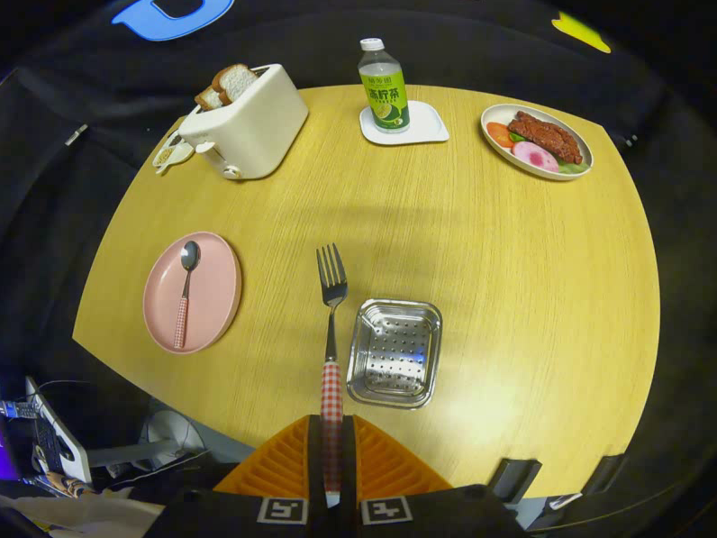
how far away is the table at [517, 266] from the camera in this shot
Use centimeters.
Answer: about 31.2 centimeters
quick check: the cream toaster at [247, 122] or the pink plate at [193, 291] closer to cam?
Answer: the cream toaster
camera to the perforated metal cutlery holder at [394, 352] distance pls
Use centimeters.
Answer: about 32.1 centimeters
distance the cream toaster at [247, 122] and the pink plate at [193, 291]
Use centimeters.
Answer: about 31.0 centimeters
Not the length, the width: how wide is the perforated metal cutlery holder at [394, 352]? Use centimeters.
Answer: about 9.7 centimeters
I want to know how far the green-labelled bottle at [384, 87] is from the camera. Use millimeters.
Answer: about 295 millimeters
